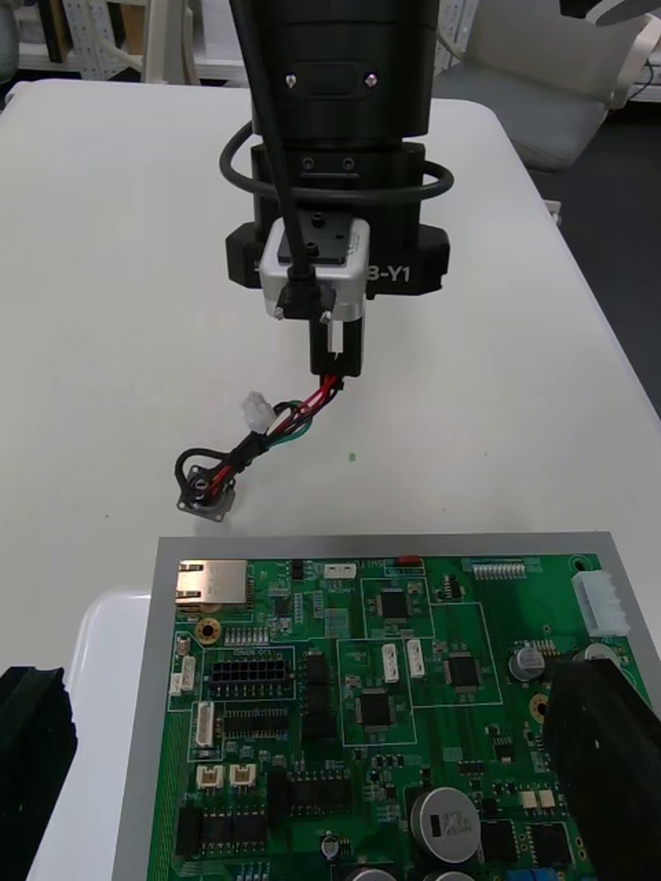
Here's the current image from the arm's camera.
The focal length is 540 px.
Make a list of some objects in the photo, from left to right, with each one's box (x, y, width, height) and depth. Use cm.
1. white plastic tray: [29, 591, 121, 290]; 28.4 cm
2. green circuit board: [147, 555, 500, 326]; 18.0 cm
3. gray chair: [432, 0, 229, 172]; 149.8 cm

